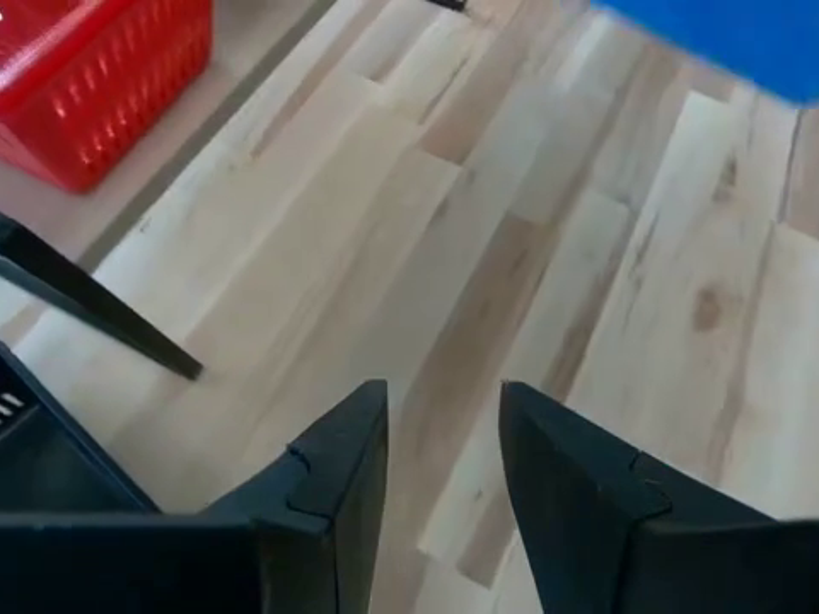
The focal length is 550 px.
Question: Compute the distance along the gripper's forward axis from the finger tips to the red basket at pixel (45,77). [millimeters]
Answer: About 74 mm.

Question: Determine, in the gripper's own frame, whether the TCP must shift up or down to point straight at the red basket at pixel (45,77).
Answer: Move the gripper up.

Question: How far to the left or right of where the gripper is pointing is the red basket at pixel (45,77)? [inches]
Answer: Close to 4.5 in left.

